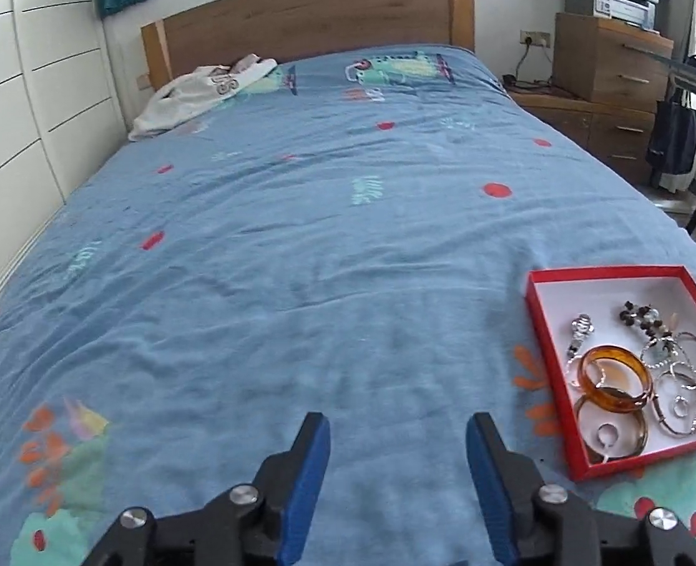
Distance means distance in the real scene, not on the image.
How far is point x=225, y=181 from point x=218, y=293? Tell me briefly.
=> Roughly 33.6 centimetres.
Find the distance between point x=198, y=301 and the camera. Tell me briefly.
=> 43.2 centimetres or so.
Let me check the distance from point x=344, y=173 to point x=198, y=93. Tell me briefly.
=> Around 101.7 centimetres, point to point.
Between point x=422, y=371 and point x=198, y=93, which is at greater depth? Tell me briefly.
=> Point x=198, y=93 is farther.
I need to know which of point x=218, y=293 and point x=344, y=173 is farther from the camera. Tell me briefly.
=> I'd go with point x=344, y=173.
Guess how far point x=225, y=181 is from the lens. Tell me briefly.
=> Roughly 69.0 centimetres from the viewpoint.
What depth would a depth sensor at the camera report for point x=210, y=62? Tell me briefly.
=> Depth: 153.6 centimetres.
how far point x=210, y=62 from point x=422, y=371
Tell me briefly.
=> My estimate is 182.7 centimetres.
